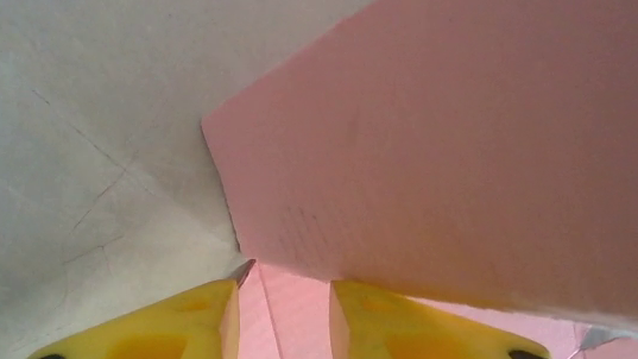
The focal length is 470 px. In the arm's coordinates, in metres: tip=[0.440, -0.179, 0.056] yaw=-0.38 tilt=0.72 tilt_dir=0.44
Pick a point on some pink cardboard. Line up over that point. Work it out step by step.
Pink cardboard: pixel (462, 146)
Going straight down, the gripper lands at: (217, 270)
Gap right in the picture: about 0.001 m
Gap up in the picture: about 0.030 m
Picture right, in the arm's axes = (cos(yaw), sin(yaw)) = (cos(-0.38), sin(-0.38)) = (0.929, -0.371)
Picture up, in the arm's axes = (-sin(yaw), cos(yaw)) = (0.371, 0.929)
Move = gap right * picture right + gap up * picture up = 0.001 * (0.929, -0.371) + 0.030 * (0.371, 0.929) = (0.012, 0.027) m
Target = tip + move = (0.440, -0.179) + (0.012, 0.027) = (0.452, -0.152) m
Distance to move = sqrt(0.012^2 + 0.027^2) = 0.030 m
Lined up already (within 0.02 m)? 0.030 >= 0.02, so no
